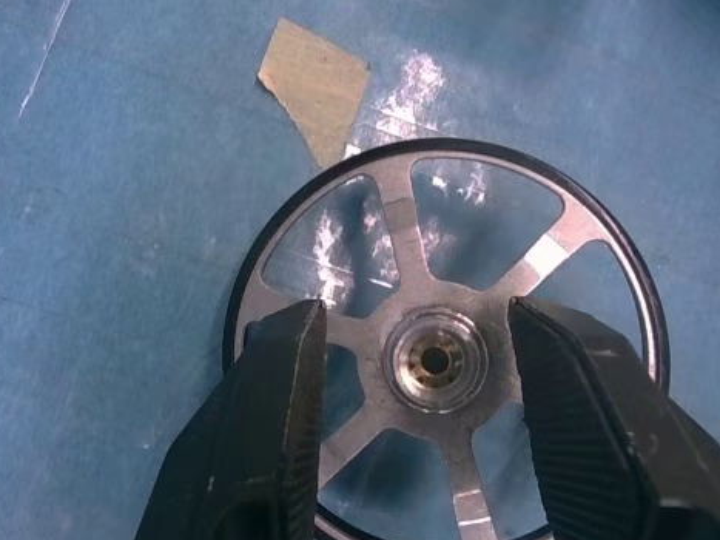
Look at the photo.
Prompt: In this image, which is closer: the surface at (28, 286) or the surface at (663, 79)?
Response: The surface at (28, 286)

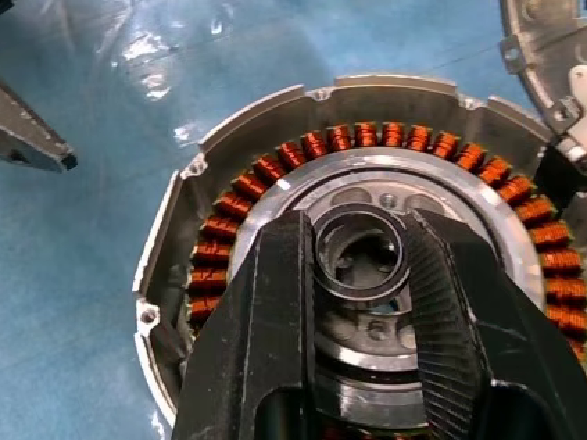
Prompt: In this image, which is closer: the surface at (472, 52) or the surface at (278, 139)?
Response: The surface at (278, 139)

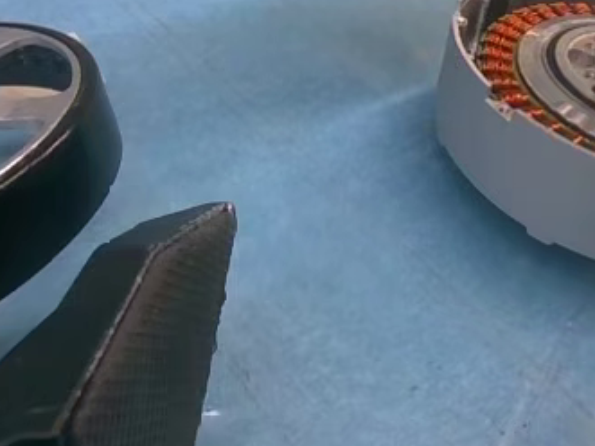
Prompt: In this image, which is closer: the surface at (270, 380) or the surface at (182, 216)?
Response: The surface at (182, 216)

